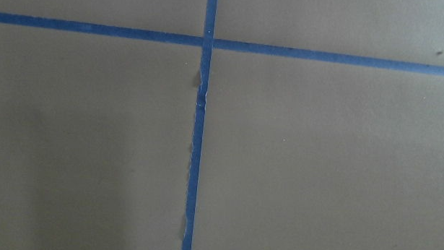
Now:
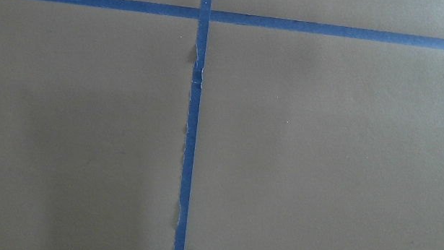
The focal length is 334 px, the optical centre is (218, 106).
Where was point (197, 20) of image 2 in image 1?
[201, 48]
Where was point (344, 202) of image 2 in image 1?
[334, 212]
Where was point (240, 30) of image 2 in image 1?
[241, 57]
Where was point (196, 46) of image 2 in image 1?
[200, 72]
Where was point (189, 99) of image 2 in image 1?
[194, 120]
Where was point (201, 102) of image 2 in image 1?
[205, 123]
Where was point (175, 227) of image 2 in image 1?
[182, 239]
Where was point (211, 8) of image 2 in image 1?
[214, 37]
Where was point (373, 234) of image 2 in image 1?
[360, 240]
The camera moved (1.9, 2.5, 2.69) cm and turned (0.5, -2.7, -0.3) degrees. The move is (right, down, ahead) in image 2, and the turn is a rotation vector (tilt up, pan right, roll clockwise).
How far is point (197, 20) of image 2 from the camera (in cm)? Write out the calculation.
In image 1: (201, 48)
Lens distortion: small
Without the rotation = (201, 48) rotated by (-0.5, 2.7, 0.3) degrees = (217, 51)
Disparity in y = 51 - 20 = 31 px
Pixels from centre = 51 - 106 = -55 px
Depth = (focal length * move down - pixels from centre * move ahead) / disparity = (334 * 2.5 - (-55) * 2.69) / 31 = (835 - (-147.95)) / 31 = 982.95 / 31 = 31.7 cm
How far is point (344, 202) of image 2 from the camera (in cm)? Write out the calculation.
In image 1: (334, 212)
Lens distortion: small
Without the rotation = (334, 212) rotated by (-0.5, 2.7, 0.3) degrees = (352, 218)
Disparity in y = 218 - 202 = 16 px
Pixels from centre = 218 - 106 = 112 px
Depth = (focal length * move down - pixels from centre * move ahead) / disparity = (334 * 2.5 - 112 * 2.69) / 16 = (835 - 301.28) / 16 = 533.72 / 16 = 33.4 cm
